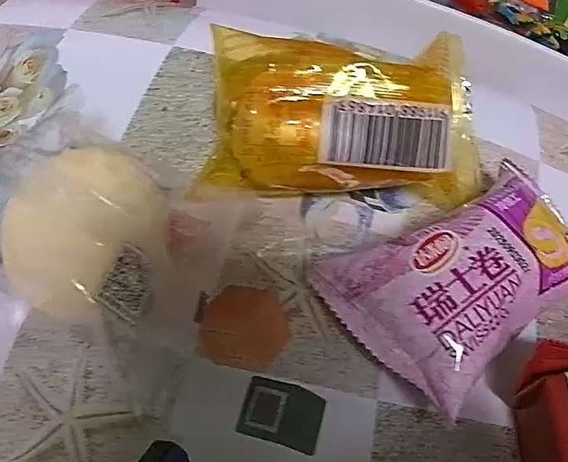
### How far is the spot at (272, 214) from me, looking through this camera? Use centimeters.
Roughly 18.4 cm

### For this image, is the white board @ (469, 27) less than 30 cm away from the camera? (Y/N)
Y

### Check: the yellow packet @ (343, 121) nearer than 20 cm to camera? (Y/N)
Y

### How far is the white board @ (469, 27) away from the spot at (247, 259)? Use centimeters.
Roughly 18.5 cm

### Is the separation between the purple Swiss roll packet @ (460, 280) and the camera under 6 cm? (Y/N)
N

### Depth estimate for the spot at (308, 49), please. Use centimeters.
Roughly 15.8 cm

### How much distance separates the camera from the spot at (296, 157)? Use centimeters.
Roughly 16.2 cm

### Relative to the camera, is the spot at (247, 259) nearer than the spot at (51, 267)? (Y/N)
N

